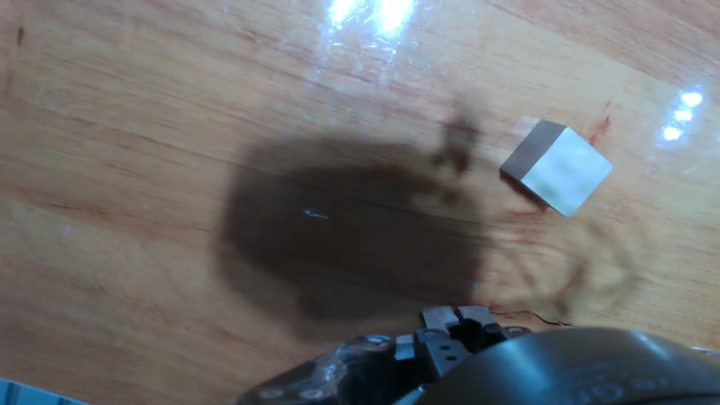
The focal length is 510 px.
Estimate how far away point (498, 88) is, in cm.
40.0
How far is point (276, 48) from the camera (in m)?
0.385
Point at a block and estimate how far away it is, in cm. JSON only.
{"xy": [556, 163], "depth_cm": 36.6}
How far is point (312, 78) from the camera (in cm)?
39.2
